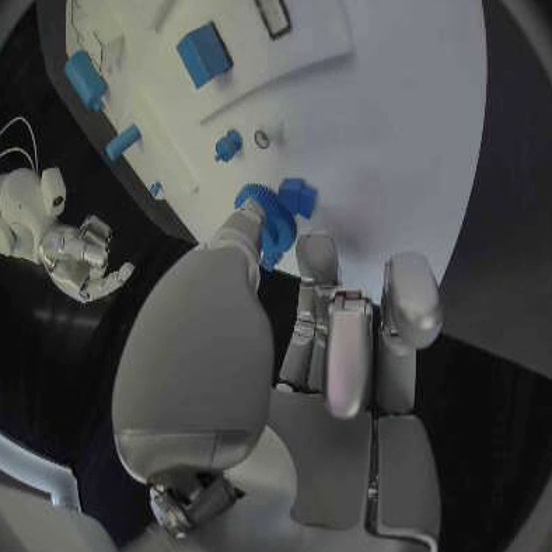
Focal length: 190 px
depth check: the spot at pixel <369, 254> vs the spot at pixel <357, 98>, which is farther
spot at pixel <369, 254>
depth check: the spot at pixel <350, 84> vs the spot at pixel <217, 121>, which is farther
spot at pixel <217, 121>
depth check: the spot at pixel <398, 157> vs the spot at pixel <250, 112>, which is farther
spot at pixel <250, 112>
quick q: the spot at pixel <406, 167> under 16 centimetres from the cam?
yes
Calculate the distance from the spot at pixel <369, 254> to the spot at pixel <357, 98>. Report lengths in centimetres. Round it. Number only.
9
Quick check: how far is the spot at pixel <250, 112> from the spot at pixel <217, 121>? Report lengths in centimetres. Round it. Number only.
3
